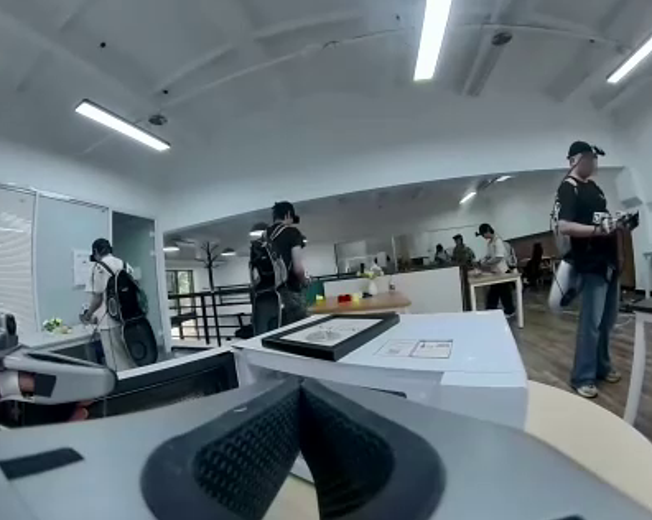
lens-to-point (343, 234) distance:
16.9 ft
range to point (175, 134):
11.4 ft
distance from point (175, 134) to point (79, 293):
9.6 ft
shallower of point (372, 250) and point (335, 71):
Point (335, 71)
estimated 3D distance, point (335, 71) to point (372, 250):
10.8 ft
farther from camera (point (399, 213) vs point (79, 293)):
Point (399, 213)
point (496, 417) distance from viewpoint:
0.6 ft
